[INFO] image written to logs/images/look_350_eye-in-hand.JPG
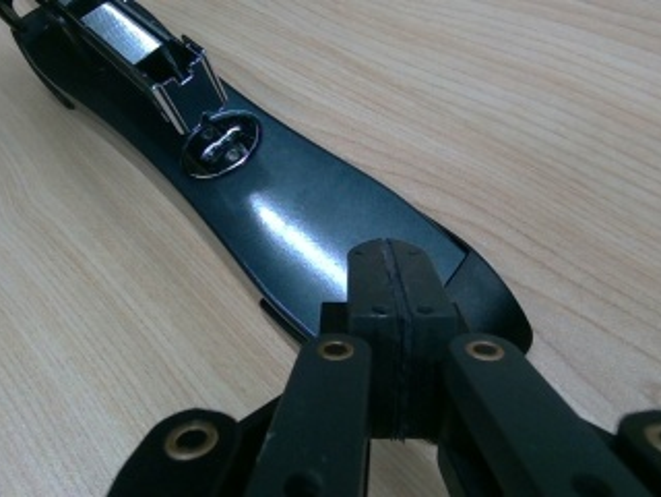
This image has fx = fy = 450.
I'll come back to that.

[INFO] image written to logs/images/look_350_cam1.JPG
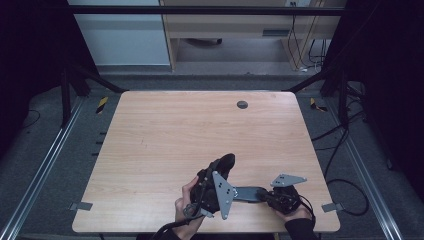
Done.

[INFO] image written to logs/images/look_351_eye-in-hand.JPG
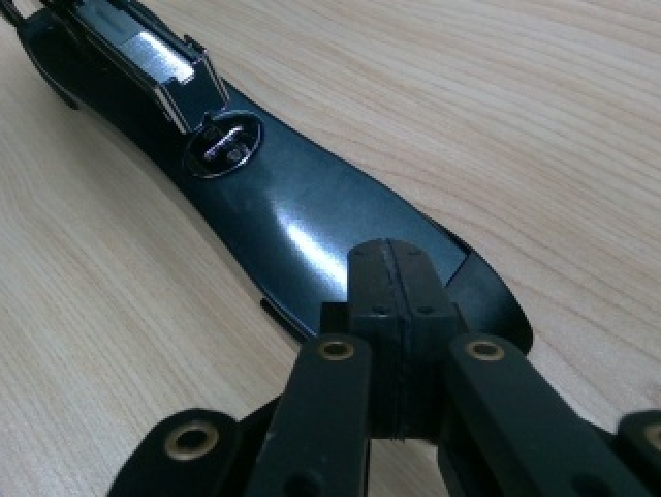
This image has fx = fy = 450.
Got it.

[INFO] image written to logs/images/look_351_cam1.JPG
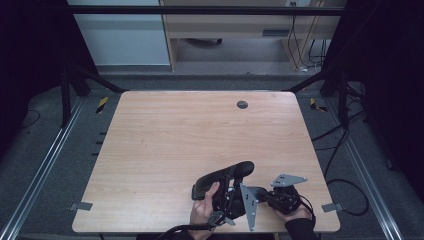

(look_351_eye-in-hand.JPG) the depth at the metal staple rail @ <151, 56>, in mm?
130
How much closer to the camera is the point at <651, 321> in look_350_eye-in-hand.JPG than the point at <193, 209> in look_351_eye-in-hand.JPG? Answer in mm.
39
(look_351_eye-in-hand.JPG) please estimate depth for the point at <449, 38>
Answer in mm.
176
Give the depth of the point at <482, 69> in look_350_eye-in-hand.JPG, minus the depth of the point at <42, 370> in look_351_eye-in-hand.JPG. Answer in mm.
26
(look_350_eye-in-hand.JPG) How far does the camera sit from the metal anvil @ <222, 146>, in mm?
145
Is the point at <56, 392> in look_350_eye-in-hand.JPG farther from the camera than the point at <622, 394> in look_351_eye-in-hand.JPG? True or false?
true
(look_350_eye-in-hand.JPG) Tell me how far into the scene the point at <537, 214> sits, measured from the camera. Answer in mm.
134
